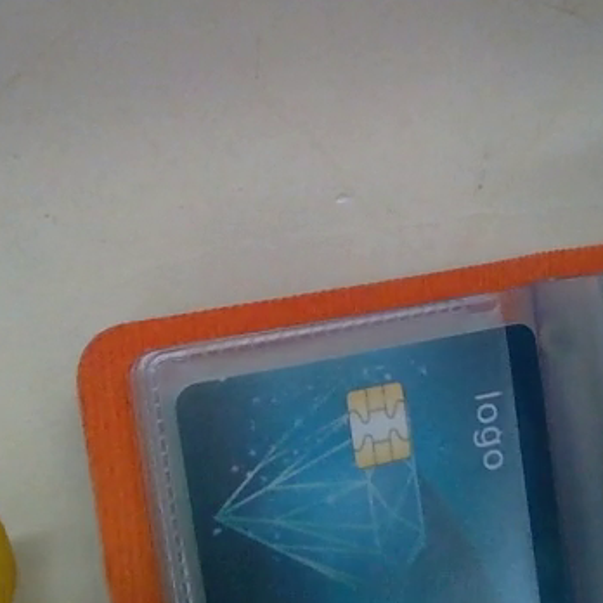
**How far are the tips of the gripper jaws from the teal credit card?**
0.01 m

